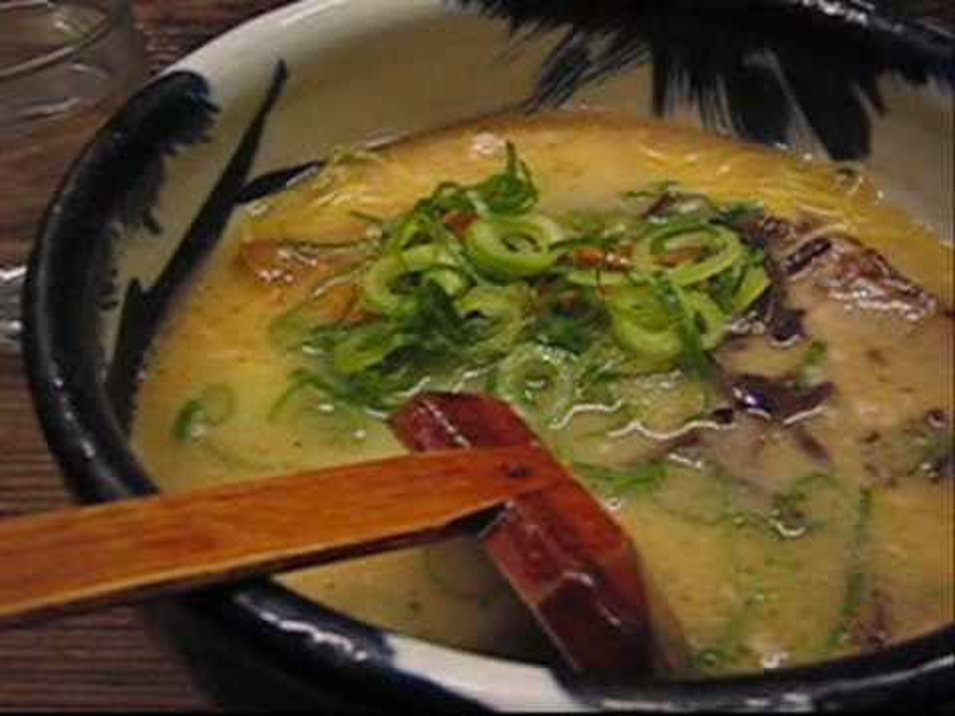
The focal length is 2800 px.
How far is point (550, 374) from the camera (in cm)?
53.4
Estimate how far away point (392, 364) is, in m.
0.537
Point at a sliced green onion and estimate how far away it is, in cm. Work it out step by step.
Position in the image: (699, 239)
Edge pixels: (633, 257), (745, 251)
Span in the image = √((745 - 633)² + (257 - 251)²) = 112 px
Physical span ≈ 2.2 cm
Distance from the camera = focal length · physical span / span in the image = 2800 · 2.2 / 112 = 55.0 cm
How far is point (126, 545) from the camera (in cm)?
44.6
